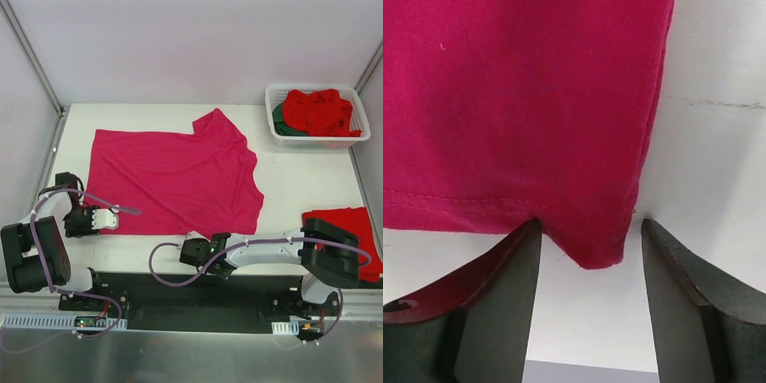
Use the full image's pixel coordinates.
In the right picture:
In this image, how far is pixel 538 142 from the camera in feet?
0.392

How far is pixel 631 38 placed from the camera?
3.69 inches

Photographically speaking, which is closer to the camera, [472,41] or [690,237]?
[472,41]

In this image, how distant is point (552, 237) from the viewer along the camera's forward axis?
0.502 feet

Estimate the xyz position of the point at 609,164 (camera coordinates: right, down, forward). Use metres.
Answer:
(0.011, -0.008, 0.121)

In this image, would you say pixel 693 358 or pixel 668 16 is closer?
pixel 693 358

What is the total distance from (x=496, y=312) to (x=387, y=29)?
0.073m

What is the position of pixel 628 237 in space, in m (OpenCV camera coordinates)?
(0.022, 0.018, 0.158)

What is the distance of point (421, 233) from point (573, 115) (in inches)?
3.71

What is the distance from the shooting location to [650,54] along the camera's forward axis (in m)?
0.096

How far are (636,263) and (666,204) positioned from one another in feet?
0.131

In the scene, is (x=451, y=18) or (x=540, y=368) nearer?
(x=451, y=18)

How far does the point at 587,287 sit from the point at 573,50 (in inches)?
4.78

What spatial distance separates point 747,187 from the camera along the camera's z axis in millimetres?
133

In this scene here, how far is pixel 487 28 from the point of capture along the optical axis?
0.096 meters

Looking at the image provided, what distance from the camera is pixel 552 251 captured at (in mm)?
170

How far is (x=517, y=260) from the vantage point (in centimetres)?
10.9
